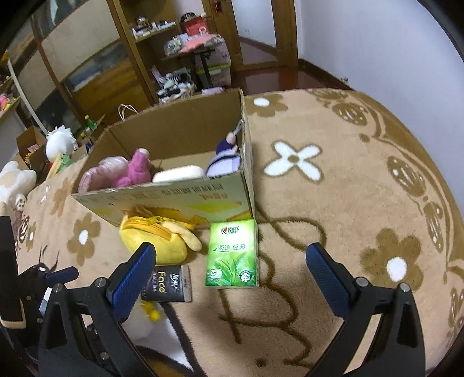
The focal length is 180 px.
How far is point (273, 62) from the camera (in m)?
1.563
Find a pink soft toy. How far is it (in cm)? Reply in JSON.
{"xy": [136, 170], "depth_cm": 24.7}
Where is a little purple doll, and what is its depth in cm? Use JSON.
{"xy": [224, 162], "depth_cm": 19.0}
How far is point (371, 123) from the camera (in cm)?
27.9
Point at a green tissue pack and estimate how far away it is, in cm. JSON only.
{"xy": [233, 255], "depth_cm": 17.4}
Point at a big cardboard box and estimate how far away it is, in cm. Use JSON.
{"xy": [173, 199], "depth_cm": 16.3}
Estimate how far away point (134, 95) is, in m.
1.103
